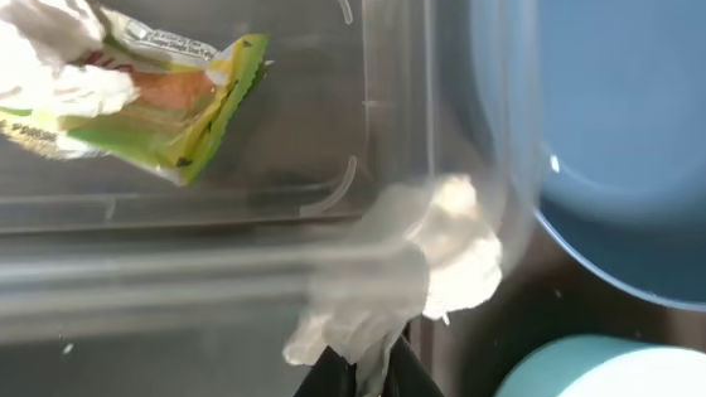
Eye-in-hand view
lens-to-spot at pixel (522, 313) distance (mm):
187
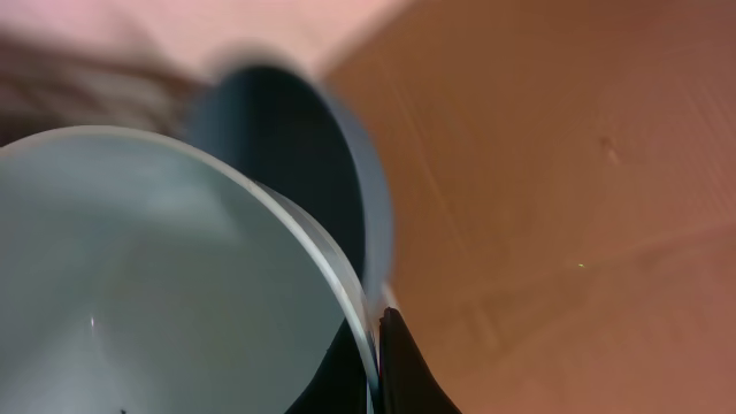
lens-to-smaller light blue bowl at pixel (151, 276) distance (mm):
126
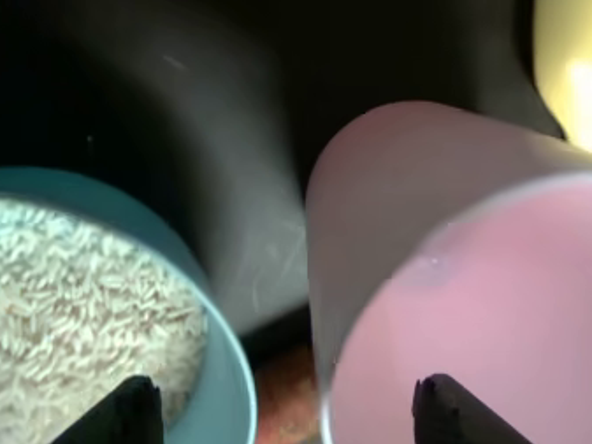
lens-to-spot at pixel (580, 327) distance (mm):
129
